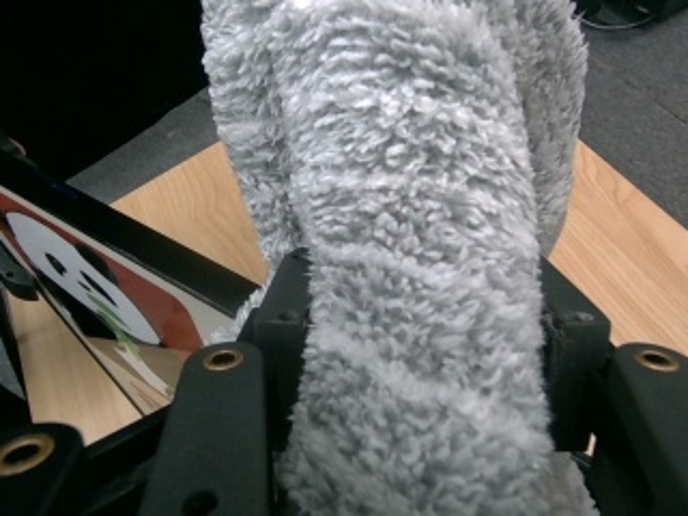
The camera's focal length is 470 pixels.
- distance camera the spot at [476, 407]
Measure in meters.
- Around 0.064 meters.
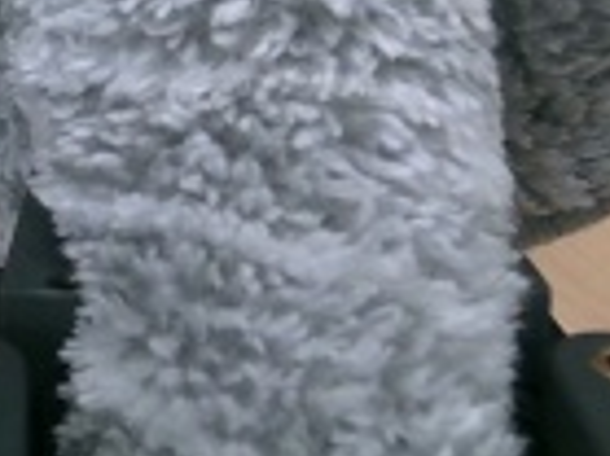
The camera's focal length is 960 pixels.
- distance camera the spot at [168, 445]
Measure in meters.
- Around 0.071 meters.
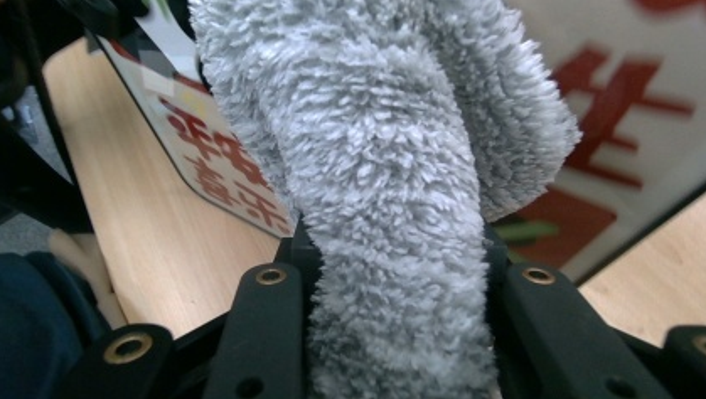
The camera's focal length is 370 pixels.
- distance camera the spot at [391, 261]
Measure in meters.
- Around 0.070 meters.
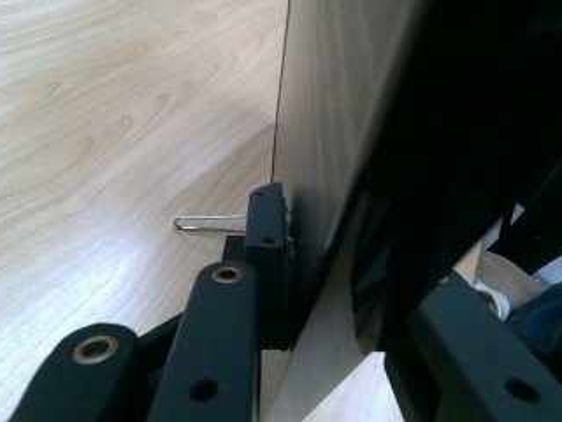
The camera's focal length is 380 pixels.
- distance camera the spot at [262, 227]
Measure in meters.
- Around 0.090 meters.
